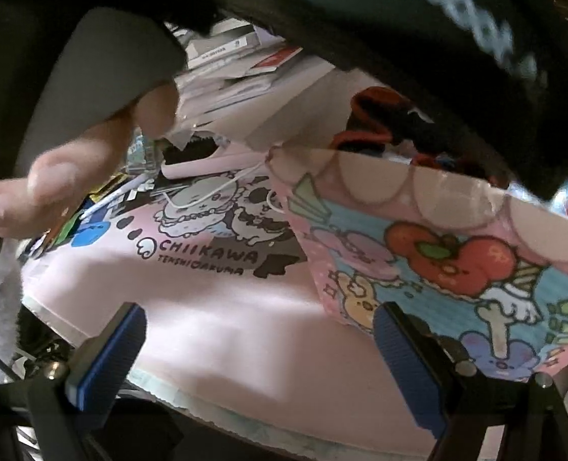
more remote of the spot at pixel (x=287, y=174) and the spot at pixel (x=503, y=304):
spot at pixel (x=287, y=174)
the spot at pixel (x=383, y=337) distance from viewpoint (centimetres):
10.8
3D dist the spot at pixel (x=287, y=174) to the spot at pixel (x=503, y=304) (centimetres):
9.3
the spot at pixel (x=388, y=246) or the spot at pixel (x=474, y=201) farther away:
spot at pixel (x=388, y=246)
